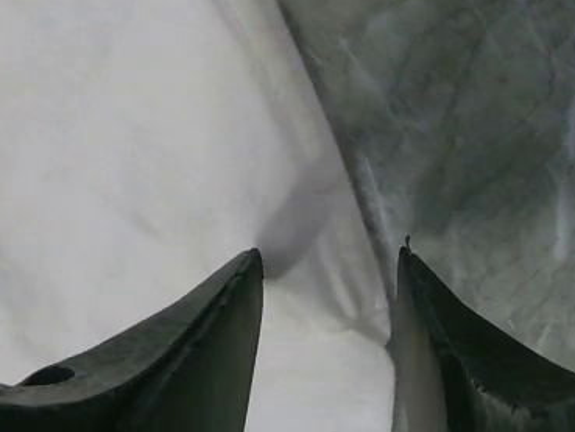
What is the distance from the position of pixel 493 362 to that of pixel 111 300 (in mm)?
137

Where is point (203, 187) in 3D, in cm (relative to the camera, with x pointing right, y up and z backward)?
(-2.1, 0.7, -16.2)

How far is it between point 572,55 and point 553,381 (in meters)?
0.079

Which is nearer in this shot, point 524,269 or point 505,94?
point 505,94

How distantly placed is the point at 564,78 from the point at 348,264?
7.3cm

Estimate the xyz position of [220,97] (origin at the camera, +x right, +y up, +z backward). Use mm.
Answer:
(-16, 28, -146)

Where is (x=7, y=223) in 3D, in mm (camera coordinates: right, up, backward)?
(-79, -2, -183)

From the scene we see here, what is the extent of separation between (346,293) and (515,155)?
6.1 cm

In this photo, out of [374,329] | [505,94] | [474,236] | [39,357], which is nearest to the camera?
[505,94]

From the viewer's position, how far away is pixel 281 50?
137 millimetres

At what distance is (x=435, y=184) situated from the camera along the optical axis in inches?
5.79

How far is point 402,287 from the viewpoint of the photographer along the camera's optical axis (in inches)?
5.60

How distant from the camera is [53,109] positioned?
159mm

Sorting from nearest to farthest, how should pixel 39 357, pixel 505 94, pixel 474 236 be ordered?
pixel 505 94, pixel 474 236, pixel 39 357

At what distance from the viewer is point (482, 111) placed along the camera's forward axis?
13.4cm

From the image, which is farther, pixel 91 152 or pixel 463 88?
pixel 91 152

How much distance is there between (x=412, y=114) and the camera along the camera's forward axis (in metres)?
0.138

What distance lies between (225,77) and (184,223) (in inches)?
1.79

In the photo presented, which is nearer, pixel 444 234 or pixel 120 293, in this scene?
pixel 444 234

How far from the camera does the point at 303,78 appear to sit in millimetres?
139

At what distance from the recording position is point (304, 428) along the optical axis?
207 mm

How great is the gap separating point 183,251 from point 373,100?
0.071 meters

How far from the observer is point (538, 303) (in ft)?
0.524
